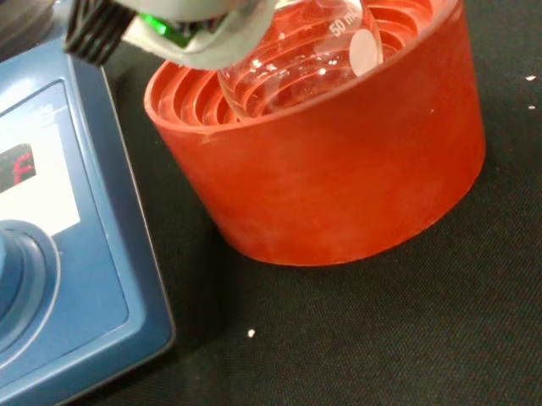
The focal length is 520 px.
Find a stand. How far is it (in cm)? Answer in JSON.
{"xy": [340, 168], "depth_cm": 12.3}
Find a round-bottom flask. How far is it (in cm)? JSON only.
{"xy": [295, 68], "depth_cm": 13.9}
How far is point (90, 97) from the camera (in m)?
0.170
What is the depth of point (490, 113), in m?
0.168
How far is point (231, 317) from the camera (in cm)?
14.1
